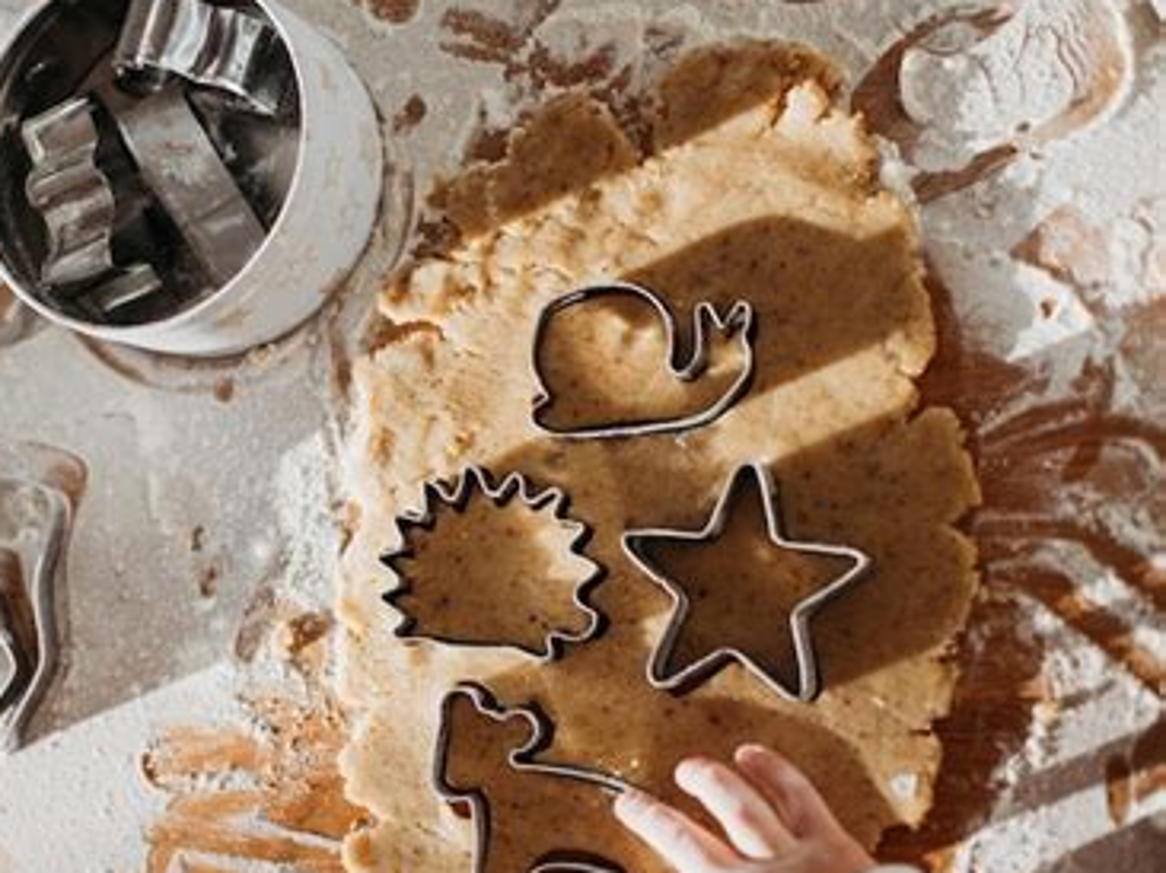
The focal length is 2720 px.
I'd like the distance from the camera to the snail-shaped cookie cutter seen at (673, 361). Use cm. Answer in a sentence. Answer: It's 82 cm away.
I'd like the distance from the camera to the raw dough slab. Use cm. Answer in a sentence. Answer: It's 81 cm away.
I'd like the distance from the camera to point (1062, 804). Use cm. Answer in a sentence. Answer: It's 78 cm away.
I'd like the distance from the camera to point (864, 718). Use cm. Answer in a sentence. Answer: It's 79 cm away.
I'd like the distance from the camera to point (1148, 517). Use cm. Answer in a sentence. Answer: It's 78 cm away.
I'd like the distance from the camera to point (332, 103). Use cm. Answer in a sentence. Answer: It's 84 cm away.
